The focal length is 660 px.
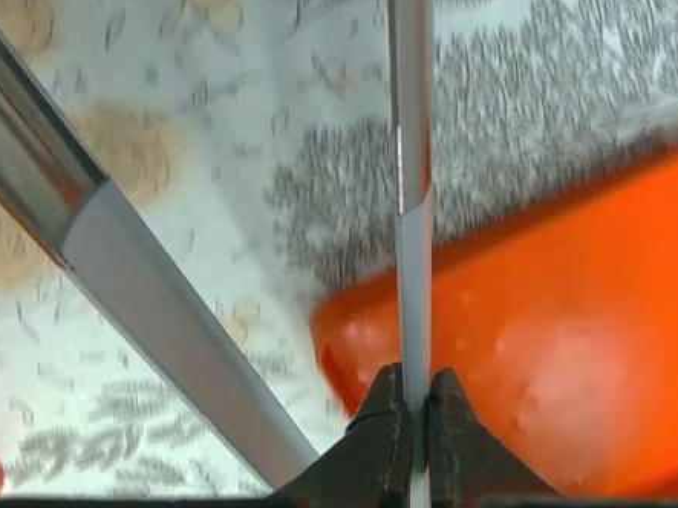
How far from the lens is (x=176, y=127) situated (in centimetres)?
18.4

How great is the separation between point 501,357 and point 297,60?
136mm

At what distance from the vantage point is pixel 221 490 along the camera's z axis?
10.43 inches

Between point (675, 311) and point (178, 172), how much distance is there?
197mm

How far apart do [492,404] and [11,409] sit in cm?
17.3

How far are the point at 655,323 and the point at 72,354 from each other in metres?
0.216

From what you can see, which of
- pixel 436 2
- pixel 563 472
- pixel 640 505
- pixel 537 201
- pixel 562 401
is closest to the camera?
pixel 640 505

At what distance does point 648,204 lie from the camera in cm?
22.2

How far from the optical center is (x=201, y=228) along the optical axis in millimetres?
201

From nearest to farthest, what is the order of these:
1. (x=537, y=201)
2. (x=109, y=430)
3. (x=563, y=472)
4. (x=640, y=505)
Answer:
(x=640, y=505) → (x=537, y=201) → (x=109, y=430) → (x=563, y=472)

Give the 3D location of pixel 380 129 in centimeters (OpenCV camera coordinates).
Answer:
(1.2, -3.6, 19.2)

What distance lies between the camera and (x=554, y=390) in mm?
266

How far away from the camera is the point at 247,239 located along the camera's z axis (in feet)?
0.673

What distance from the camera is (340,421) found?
10.03 inches

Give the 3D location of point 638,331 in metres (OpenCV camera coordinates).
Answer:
(0.123, 0.031, 0.257)

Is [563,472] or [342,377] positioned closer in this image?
[342,377]

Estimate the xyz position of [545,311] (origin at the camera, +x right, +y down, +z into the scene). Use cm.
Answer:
(7.8, 2.1, 24.1)

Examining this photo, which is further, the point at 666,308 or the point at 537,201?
the point at 666,308

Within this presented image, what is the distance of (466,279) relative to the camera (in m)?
0.226

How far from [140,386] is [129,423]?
1.8cm

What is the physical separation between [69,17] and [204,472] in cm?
16.6

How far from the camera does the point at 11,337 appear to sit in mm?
211
